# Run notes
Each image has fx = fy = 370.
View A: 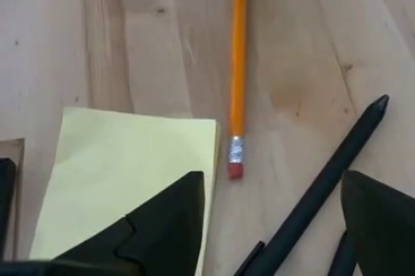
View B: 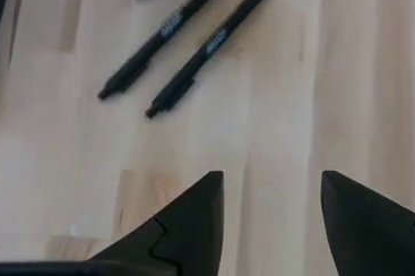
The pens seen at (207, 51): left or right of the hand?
left
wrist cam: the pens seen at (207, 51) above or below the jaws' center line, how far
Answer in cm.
up 1.4 cm
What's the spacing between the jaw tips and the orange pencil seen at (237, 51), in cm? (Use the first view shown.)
12.2 cm
